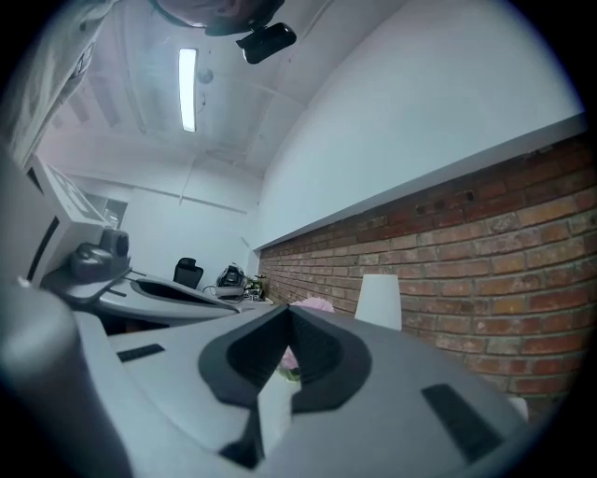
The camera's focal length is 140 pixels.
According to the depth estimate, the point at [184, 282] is 171 centimetres from the camera.
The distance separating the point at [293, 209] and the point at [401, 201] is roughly 80 centimetres.
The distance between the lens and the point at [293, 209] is 116 centimetres.
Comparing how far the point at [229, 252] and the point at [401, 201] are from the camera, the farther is the point at [229, 252].
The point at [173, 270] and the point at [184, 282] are 35 centimetres apart.
